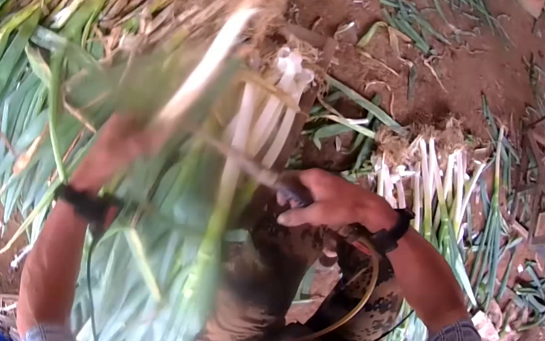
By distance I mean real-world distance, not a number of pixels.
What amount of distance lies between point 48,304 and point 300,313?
771mm

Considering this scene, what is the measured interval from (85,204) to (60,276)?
10.4 cm

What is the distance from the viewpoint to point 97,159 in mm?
329

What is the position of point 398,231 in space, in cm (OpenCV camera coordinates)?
(16.7, 8.3, 36.5)

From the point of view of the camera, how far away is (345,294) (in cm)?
48.9

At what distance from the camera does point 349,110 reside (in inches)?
38.69

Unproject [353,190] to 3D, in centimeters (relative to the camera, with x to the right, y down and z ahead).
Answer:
(10.3, 2.7, 37.4)

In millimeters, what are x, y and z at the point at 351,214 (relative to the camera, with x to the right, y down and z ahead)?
(97, 55, 358)

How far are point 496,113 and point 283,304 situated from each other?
4.381ft

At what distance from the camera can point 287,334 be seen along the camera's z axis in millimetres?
484

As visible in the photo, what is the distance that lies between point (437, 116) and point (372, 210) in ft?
2.90

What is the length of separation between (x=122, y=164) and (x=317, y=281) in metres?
0.72

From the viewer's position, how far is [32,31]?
0.44m

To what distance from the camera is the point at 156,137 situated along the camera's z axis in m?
0.38

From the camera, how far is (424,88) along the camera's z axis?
1.08 m

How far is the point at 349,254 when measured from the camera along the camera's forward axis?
0.52m

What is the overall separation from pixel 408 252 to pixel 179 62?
49.3 centimetres

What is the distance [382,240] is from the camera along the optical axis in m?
0.38
